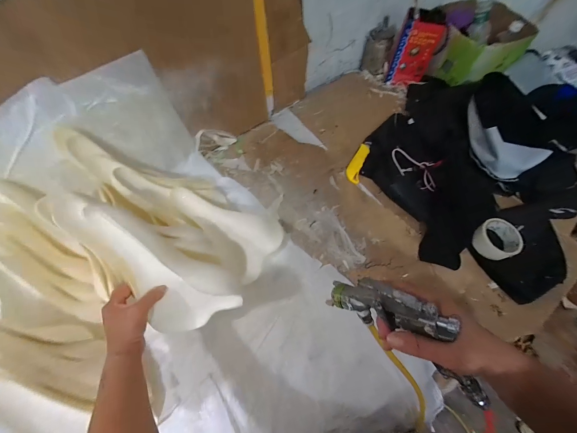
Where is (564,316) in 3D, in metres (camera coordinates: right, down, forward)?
(1.125, 0.409, 1.026)

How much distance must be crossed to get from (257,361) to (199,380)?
0.389 feet

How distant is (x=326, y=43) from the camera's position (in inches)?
30.74

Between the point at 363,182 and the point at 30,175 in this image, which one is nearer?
the point at 30,175

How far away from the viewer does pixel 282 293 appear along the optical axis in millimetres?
583

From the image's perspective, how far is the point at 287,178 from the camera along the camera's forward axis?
704 mm

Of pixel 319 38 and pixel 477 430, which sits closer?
pixel 319 38

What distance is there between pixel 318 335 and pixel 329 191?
0.36 m

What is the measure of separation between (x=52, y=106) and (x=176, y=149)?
0.818 ft

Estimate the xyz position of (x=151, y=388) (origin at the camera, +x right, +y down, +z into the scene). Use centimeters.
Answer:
(-26.5, 33.3, 48.7)

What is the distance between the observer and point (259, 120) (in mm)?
770

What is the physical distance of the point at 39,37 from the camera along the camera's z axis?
0.40 meters

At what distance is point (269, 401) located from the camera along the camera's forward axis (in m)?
0.49

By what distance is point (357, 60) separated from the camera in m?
0.92

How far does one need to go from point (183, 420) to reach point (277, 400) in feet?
0.59

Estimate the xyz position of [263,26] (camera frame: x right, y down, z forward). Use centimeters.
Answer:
(-5.6, -43.7, 57.7)

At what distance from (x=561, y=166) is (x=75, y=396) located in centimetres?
121.1

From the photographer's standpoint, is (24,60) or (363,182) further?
(363,182)

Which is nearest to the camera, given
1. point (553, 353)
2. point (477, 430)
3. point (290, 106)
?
point (290, 106)

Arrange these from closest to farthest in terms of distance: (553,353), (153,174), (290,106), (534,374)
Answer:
(534,374) → (153,174) → (290,106) → (553,353)

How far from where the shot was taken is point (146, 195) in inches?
21.06

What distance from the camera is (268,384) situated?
50.7cm

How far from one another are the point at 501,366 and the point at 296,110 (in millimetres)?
780
